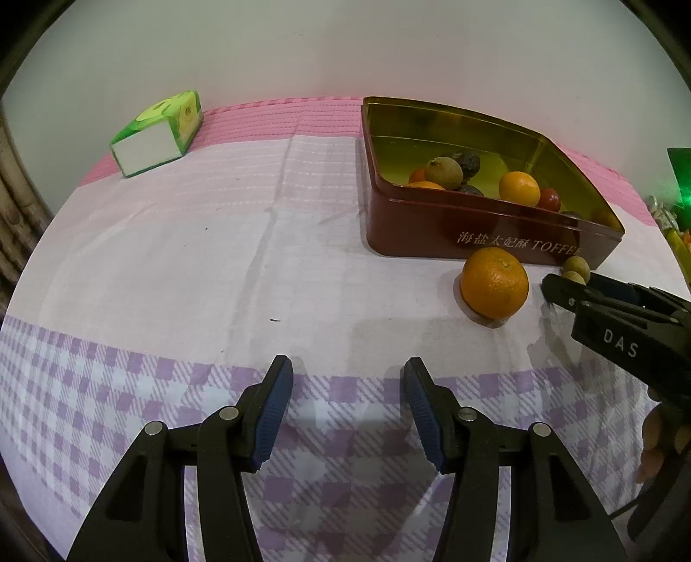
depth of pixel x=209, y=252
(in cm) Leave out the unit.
16.6
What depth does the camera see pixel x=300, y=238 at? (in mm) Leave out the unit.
172
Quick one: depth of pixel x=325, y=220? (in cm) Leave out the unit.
18.2
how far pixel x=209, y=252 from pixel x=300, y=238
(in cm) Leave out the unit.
6.5
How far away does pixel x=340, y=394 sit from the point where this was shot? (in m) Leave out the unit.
0.121
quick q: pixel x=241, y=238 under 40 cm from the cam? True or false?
true
